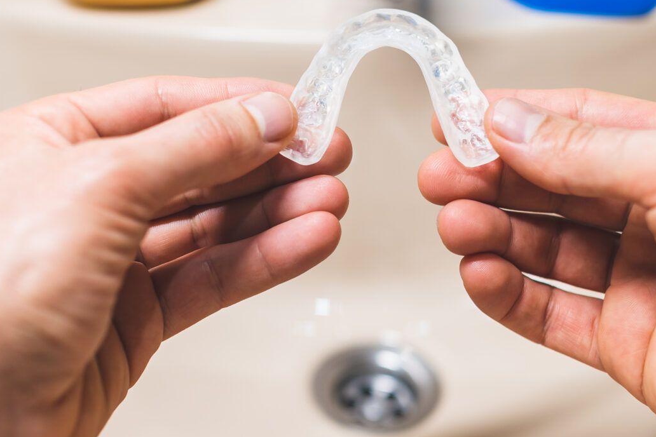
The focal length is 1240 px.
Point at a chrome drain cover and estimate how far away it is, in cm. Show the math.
Pixel: (376, 387)
Endpoints: (311, 384), (440, 391)
Apparent span = sqrt((440 - 311)**2 + (391 - 384)**2) = 129 px
Actual span ~ 5.9 cm
Depth = focal length * actual span / apparent span = 1240 * 5.9 / 129 = 56.7 cm
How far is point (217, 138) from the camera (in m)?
0.39
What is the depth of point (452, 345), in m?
0.58
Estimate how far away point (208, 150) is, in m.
0.39
